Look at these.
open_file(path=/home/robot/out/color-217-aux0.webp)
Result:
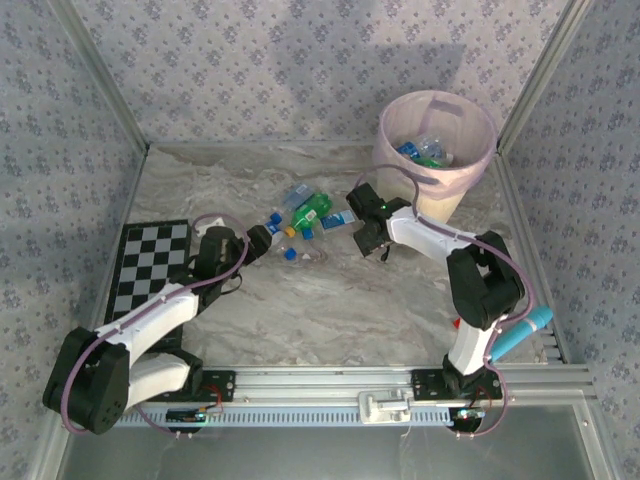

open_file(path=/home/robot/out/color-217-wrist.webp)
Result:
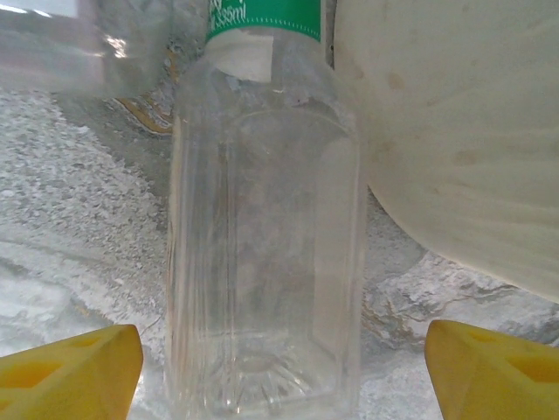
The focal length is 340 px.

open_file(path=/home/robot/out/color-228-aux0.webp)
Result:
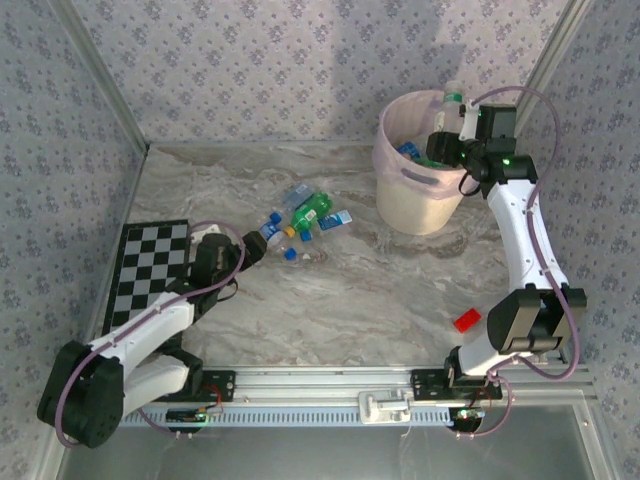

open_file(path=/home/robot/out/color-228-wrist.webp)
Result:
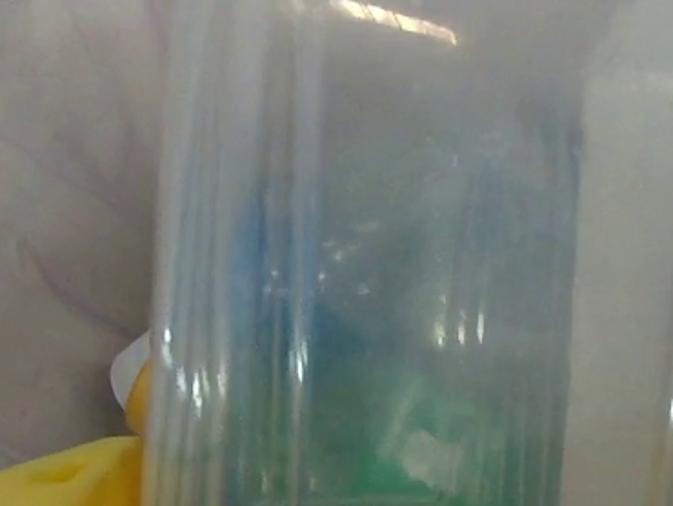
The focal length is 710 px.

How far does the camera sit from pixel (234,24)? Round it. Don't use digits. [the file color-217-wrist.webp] ten centimetres
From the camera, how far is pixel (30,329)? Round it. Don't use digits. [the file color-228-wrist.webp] twenty-two centimetres
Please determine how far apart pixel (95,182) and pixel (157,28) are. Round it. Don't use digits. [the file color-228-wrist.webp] five centimetres
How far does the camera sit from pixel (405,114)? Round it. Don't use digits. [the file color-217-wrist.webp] twelve centimetres
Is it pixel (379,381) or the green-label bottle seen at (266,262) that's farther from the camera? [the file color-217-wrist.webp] pixel (379,381)
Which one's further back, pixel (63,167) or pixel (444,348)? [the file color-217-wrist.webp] pixel (63,167)
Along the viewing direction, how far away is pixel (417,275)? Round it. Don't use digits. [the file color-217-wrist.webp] eighteen centimetres
